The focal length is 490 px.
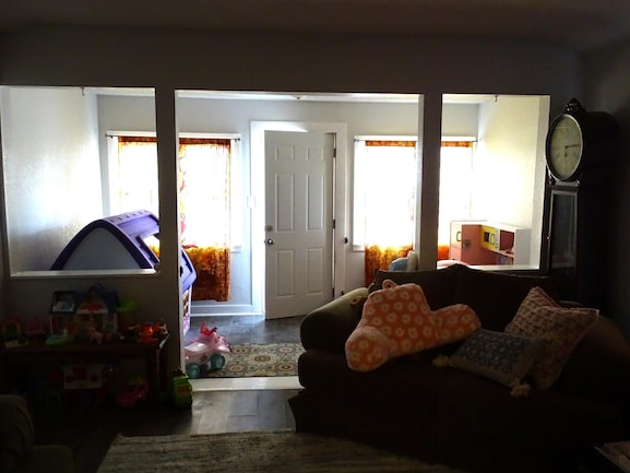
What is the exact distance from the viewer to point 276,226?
16.7ft

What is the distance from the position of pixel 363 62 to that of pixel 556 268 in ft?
6.13

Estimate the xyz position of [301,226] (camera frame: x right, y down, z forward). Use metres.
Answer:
(-0.14, -0.11, 5.21)

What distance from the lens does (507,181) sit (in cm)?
483

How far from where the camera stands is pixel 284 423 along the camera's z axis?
9.58 ft

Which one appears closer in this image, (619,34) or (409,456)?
(409,456)

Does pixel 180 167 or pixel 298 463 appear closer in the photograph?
pixel 298 463

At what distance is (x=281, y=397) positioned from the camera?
3.30m

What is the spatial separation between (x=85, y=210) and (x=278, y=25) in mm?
2838

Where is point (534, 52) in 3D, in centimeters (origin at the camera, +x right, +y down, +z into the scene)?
(149, -125, 332)

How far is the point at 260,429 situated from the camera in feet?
9.31

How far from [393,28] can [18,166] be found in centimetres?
264

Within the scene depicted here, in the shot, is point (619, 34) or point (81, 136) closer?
point (619, 34)

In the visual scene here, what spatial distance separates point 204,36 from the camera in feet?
10.3

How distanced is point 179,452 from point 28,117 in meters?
2.56

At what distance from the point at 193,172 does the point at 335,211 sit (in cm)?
158

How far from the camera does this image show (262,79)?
320cm

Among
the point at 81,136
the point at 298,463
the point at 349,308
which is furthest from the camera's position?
the point at 81,136

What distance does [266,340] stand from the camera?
179 inches

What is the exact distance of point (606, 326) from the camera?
2.57 m

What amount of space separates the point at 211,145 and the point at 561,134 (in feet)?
11.2

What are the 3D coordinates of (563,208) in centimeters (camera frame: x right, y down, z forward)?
(160, -18, 316)

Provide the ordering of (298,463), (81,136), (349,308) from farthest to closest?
(81,136) > (349,308) > (298,463)
